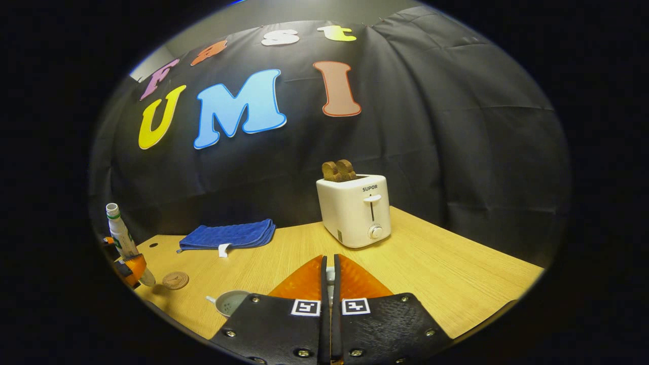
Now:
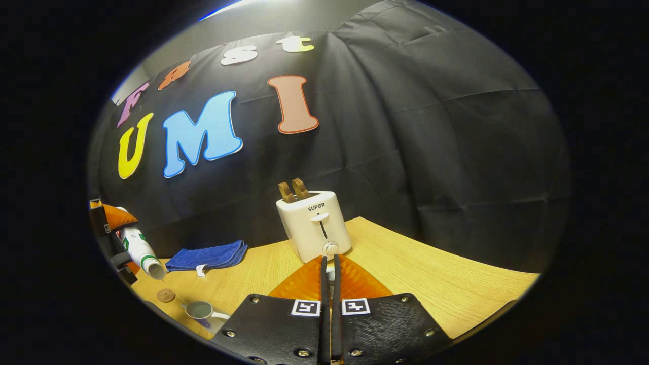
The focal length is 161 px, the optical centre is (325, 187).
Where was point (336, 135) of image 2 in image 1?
[377, 124]
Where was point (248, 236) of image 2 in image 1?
[277, 215]
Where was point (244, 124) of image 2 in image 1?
[287, 102]
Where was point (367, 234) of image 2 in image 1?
[403, 223]
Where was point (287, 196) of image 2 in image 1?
[334, 175]
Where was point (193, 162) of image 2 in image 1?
[230, 134]
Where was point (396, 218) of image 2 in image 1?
[425, 212]
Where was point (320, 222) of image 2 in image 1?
[371, 203]
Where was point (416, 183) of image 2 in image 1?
[449, 179]
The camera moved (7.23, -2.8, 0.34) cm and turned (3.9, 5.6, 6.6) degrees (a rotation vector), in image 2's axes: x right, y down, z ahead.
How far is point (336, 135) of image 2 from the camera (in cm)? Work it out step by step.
Match in image 1: (377, 124)
Lens distortion: too large to triangulate
Estimated depth ≈ 58.8 cm
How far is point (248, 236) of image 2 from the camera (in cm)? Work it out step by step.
Match in image 1: (277, 215)
Lens distortion: too large to triangulate
Estimated depth ≈ 49.9 cm
